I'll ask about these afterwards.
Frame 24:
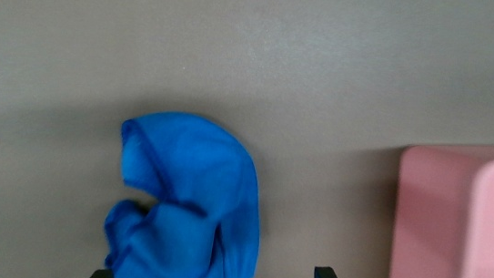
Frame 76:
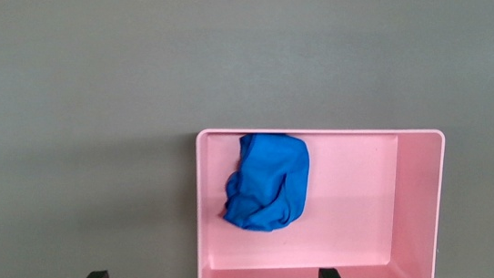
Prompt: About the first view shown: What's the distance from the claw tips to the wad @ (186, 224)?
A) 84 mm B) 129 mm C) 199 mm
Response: A

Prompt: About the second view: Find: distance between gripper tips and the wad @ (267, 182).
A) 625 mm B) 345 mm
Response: B

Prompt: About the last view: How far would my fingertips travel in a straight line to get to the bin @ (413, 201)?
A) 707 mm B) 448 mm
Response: B

